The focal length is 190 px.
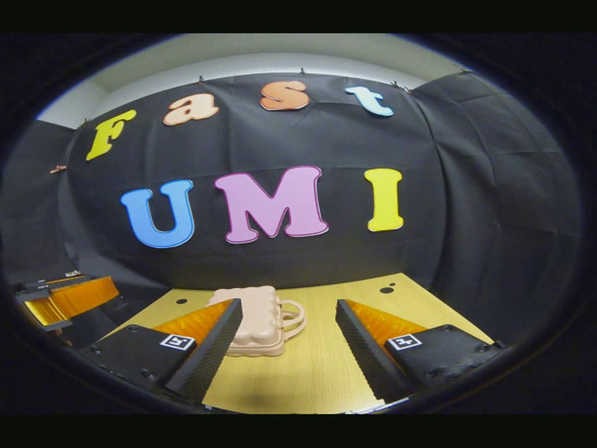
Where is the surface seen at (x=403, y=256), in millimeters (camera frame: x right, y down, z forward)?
(486, 154, 752)

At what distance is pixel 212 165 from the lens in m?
0.566

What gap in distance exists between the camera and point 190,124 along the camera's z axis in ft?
1.669

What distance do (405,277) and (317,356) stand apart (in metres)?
0.576

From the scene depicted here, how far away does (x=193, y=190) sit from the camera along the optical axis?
578 millimetres

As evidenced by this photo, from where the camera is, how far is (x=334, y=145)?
60.2 centimetres

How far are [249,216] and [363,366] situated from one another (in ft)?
1.992

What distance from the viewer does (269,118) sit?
1.811 feet

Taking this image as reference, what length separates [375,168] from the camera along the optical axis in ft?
2.075

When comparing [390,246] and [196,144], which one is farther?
[390,246]

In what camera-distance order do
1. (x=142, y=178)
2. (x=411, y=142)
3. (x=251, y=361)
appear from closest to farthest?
1. (x=251, y=361)
2. (x=142, y=178)
3. (x=411, y=142)

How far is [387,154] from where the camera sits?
629 mm

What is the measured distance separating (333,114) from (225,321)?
743 millimetres

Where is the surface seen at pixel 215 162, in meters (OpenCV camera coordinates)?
(-0.277, -0.245, 0.565)

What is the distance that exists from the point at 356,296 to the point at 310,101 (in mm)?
860

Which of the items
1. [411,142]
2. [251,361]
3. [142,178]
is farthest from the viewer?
[411,142]

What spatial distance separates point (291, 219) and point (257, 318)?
0.386 metres

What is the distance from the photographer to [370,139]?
610mm

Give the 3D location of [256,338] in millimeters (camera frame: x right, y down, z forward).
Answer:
(-83, 265, 312)

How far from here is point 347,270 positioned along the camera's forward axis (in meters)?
0.739

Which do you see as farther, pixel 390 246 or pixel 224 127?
pixel 390 246

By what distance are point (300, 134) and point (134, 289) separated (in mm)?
1010

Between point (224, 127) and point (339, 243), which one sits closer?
point (224, 127)
